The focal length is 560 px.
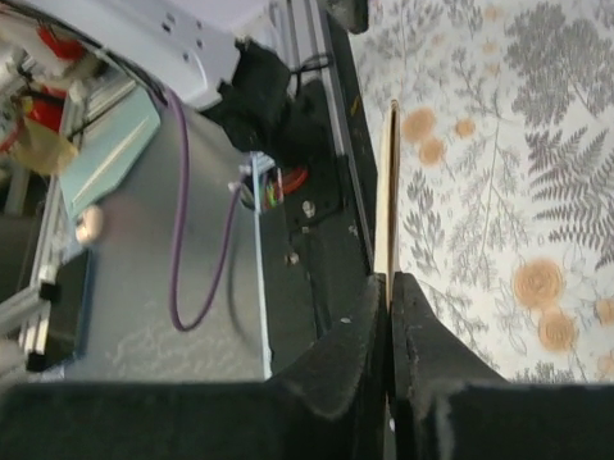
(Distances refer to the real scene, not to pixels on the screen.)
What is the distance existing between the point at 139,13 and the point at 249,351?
0.324 m

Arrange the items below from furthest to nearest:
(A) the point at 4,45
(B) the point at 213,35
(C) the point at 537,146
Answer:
(A) the point at 4,45 → (B) the point at 213,35 → (C) the point at 537,146

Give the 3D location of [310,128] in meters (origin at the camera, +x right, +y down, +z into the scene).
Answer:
(0.006, -0.110, 0.606)

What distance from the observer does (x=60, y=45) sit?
1034 mm

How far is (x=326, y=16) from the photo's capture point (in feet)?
2.385

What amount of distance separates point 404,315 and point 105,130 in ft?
3.168

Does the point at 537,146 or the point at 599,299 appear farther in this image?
the point at 537,146

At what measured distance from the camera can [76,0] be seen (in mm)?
441

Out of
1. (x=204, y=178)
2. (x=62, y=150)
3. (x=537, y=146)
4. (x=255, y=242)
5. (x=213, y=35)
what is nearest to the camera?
(x=537, y=146)

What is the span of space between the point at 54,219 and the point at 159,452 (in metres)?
1.014

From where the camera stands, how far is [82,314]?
0.796 meters

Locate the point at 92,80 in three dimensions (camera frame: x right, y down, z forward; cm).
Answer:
(-39.5, -28.3, 110.5)

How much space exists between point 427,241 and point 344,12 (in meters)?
0.374

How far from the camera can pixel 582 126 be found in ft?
1.422

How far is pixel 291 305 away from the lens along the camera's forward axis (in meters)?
0.561

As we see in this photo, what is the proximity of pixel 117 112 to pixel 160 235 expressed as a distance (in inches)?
13.14

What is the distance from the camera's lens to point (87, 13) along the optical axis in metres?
0.450

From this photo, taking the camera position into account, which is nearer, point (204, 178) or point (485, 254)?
point (485, 254)

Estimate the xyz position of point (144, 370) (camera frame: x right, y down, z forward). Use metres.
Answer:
(-0.181, 0.160, 0.669)

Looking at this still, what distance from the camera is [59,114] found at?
1215 mm

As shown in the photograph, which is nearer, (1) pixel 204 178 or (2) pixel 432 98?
(2) pixel 432 98

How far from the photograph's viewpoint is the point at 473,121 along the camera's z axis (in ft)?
1.667

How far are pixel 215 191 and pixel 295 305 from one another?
0.229m
